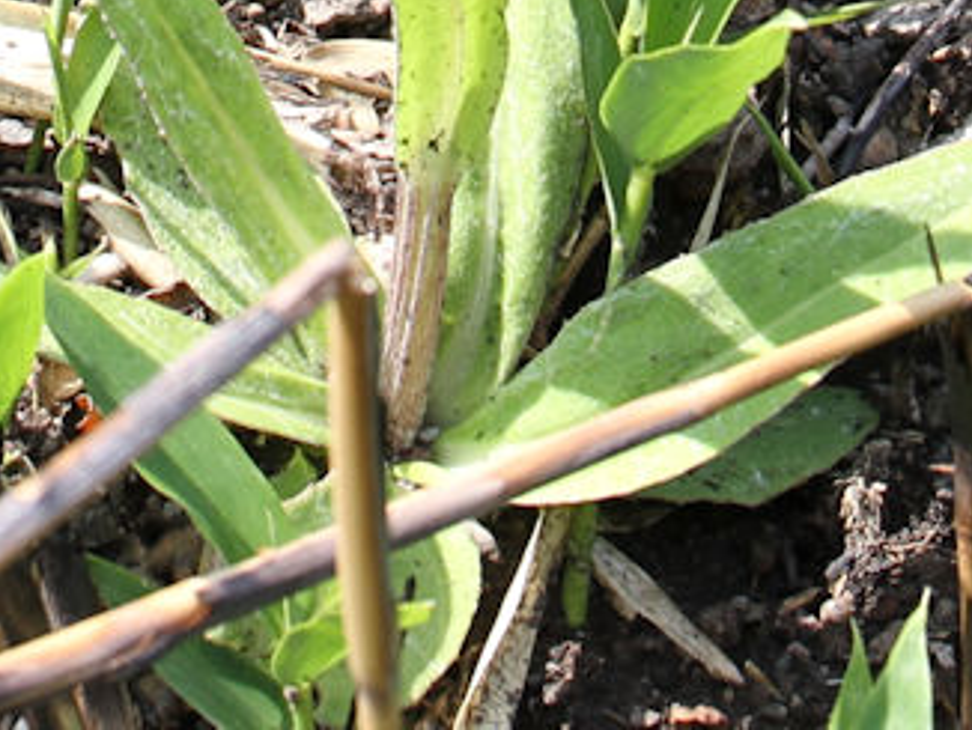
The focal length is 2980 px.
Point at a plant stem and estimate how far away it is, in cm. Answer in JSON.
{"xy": [415, 305], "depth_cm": 46.1}
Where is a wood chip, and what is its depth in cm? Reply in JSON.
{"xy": [657, 609], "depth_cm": 46.7}
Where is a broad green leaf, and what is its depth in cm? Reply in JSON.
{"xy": [520, 153], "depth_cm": 48.7}
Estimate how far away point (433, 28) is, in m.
0.42
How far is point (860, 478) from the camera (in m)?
0.47
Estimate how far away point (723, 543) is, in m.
0.48
